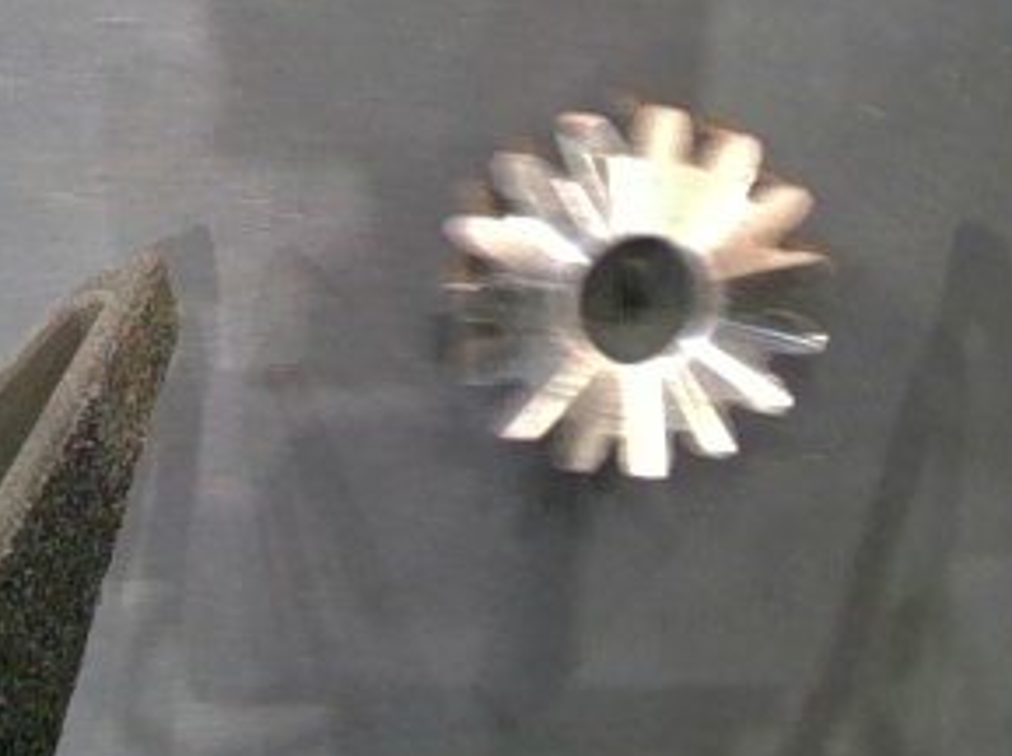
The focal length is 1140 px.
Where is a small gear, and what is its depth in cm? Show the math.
Pixel: (614, 239)
Edges: (615, 128), (663, 474)
Size in the image = √((663 - 615)² + (474 - 128)²) = 349 px
True size ≈ 4.2 cm
Depth = focal length · true size / size in the image = 1140 · 4.2 / 349 = 13.7 cm
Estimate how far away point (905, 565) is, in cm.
16.4
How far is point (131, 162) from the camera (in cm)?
14.2
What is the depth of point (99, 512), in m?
0.10
